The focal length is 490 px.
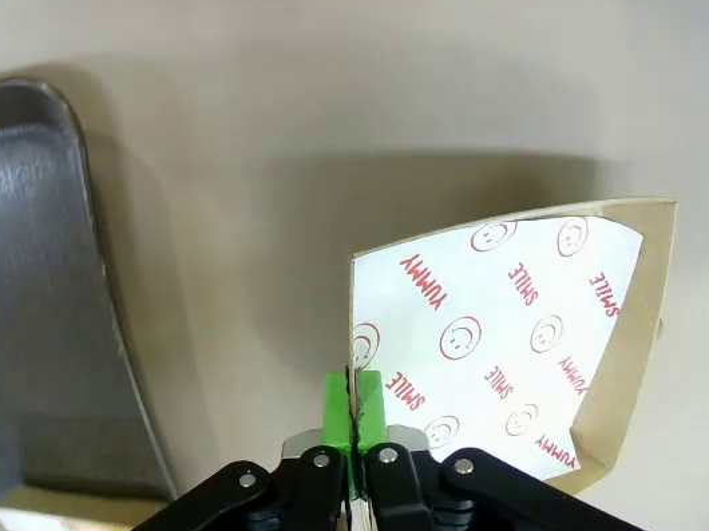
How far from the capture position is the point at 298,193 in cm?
18.1

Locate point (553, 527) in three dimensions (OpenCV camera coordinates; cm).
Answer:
(3.7, 5.0, 7.7)

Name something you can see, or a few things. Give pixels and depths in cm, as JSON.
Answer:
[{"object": "table", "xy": [384, 43], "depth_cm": 16.0}]

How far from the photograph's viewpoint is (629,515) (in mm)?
295

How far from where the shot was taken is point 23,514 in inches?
8.47

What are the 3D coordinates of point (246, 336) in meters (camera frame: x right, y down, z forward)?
(-0.047, 0.031, 0.205)

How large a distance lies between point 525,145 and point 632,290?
72 millimetres

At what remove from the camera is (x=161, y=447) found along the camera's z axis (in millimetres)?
226

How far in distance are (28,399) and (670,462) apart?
0.408m

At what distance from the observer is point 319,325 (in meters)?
0.205

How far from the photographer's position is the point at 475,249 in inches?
5.75

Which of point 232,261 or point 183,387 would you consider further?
point 183,387

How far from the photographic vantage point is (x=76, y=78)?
0.155 m

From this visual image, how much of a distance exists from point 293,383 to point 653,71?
0.212m

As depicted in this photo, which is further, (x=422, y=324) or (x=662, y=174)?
(x=662, y=174)

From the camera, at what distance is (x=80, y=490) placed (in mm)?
238

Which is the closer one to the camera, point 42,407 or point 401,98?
point 401,98

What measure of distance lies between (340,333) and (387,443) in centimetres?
10.3
